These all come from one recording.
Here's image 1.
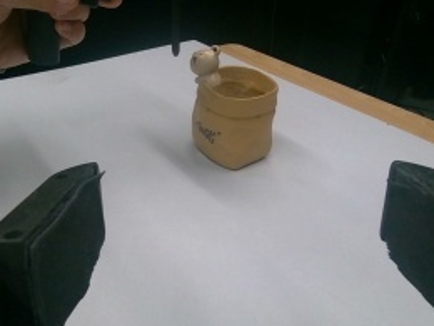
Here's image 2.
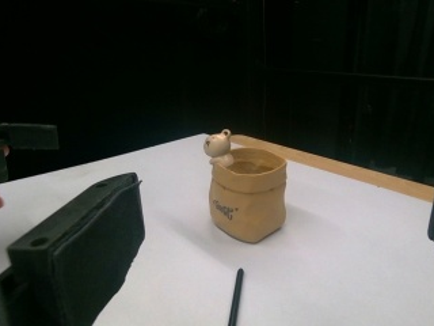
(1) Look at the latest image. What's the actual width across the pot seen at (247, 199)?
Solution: The pot seen at (247, 199) is approximately 0.077 metres in width.
